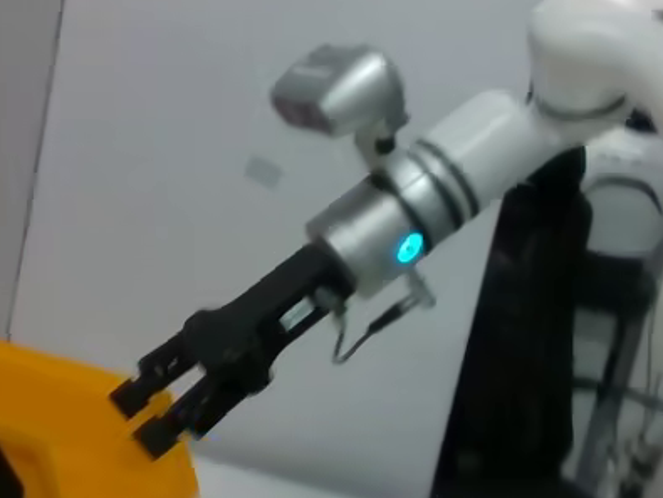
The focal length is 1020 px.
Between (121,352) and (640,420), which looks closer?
(121,352)

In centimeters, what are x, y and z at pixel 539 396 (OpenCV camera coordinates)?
(40.5, 28.9, 201.7)

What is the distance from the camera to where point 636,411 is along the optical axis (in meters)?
2.477

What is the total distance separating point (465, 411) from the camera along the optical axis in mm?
2028

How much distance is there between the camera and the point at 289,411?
0.905 metres

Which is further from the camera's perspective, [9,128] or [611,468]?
[611,468]

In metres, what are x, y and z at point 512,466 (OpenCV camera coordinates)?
(0.355, 0.429, 2.018)

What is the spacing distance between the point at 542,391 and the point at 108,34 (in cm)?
137.1

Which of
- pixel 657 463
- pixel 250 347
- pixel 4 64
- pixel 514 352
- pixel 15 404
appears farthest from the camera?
pixel 657 463

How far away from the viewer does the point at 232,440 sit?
2.984 feet

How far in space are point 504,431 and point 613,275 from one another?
58.1 centimetres

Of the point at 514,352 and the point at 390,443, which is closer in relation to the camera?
the point at 390,443

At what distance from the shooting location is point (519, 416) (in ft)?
6.604

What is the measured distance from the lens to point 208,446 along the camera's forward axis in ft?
2.989

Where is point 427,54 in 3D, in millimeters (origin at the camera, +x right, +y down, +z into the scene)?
(78, -160, 866)

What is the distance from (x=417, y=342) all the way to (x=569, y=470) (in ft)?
6.094

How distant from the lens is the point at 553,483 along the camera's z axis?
2009 millimetres

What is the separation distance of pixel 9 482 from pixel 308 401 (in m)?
0.453

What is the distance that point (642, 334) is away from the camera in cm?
251.7

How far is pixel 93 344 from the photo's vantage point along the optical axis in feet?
2.979

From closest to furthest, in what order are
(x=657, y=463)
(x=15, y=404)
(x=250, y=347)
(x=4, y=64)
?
1. (x=250, y=347)
2. (x=15, y=404)
3. (x=4, y=64)
4. (x=657, y=463)

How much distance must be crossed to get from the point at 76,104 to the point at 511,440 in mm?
1363

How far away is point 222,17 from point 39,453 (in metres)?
0.475
